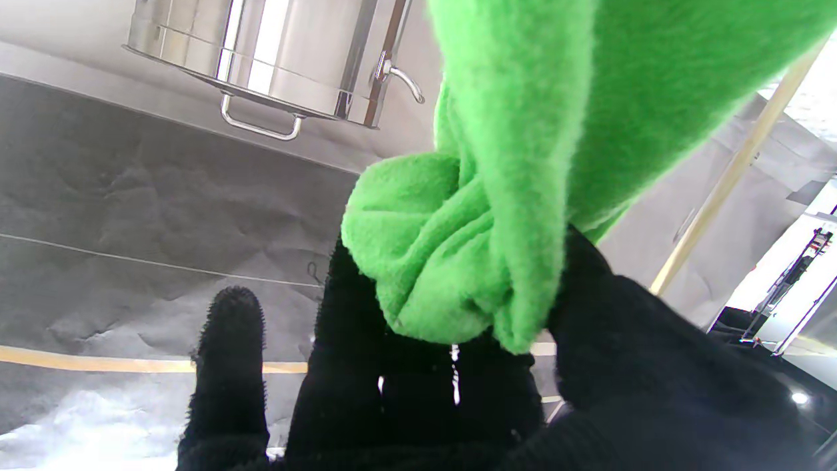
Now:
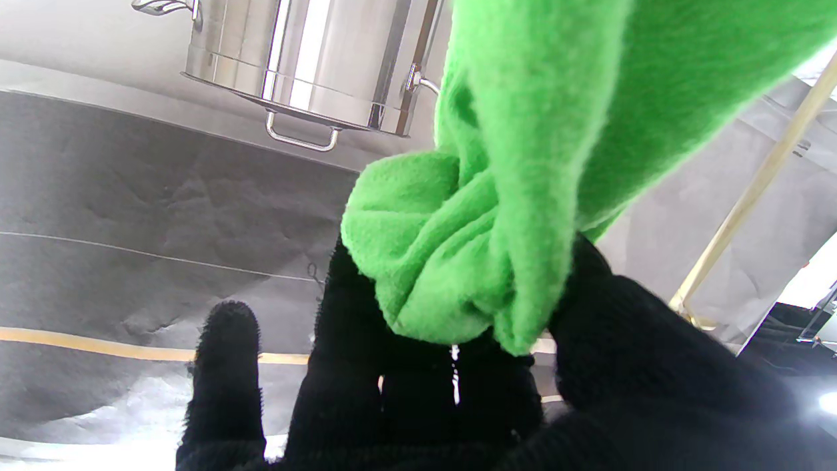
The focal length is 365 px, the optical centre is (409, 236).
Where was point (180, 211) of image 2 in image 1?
[119, 202]
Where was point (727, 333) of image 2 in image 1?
hidden
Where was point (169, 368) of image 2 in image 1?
[106, 380]
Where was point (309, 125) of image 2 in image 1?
[269, 110]
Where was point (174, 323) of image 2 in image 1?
[111, 328]
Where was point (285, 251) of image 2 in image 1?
[241, 248]
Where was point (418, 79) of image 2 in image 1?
[388, 68]
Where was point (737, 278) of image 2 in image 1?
[693, 280]
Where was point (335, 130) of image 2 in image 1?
[299, 118]
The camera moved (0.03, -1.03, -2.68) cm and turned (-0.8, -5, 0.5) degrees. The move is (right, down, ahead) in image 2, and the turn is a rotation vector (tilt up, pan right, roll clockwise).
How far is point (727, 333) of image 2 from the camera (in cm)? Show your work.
Match in image 1: hidden, so can't triangulate
Estimated depth ≈ 104.8 cm
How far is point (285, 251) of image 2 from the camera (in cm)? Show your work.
Match in image 1: (241, 248)
Lens distortion: small
Corrected for the turn = (241, 248) rotated by (0.8, 5, -0.5) degrees = (278, 244)
Shift in x = 278 - 285 = -7 px, too small to triangulate
Estimated depth ≈ 51.6 cm
